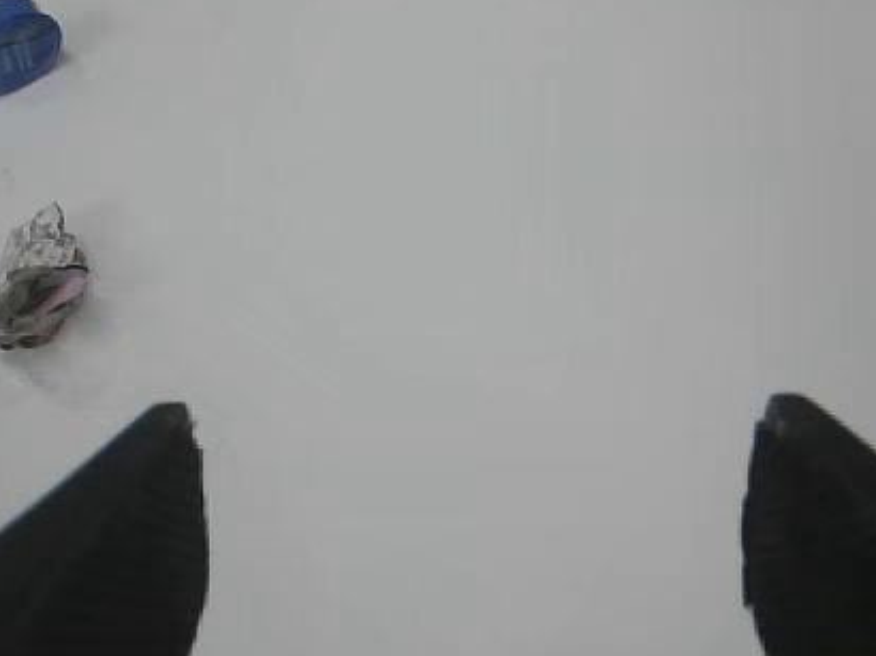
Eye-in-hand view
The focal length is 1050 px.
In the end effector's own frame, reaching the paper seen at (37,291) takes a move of 142 millimeters to the left, 99 millimeters down and 217 millimeters forward.
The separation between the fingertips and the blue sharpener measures 371 millimeters.
